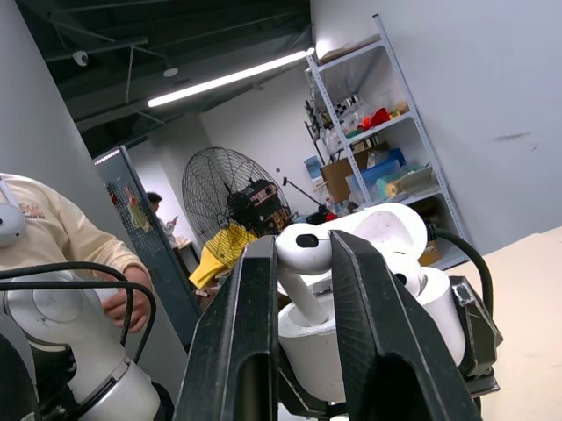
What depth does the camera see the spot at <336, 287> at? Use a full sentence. Seen from the camera, the spot at <336, 287> lies at a depth of 8.8 cm.
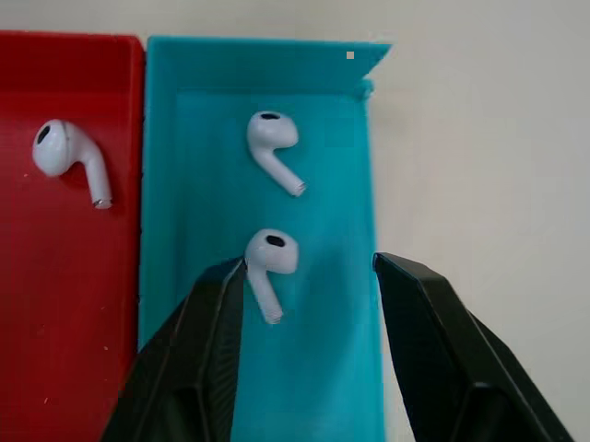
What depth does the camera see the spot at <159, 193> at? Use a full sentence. Seen from the camera, the spot at <159, 193> lies at a depth of 13.1 cm.
